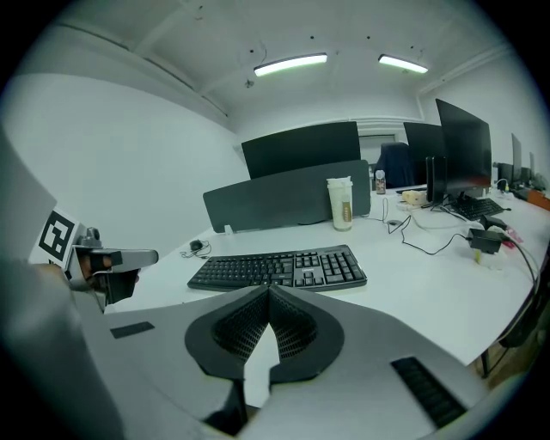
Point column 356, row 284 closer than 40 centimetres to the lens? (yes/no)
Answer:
yes
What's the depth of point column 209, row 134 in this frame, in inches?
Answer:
80.8 inches
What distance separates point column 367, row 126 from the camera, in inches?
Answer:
95.2 inches
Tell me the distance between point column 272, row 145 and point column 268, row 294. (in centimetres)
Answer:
68.4 centimetres
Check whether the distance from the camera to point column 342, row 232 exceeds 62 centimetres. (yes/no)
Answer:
no
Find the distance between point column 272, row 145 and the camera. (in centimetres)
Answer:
61.6 centimetres
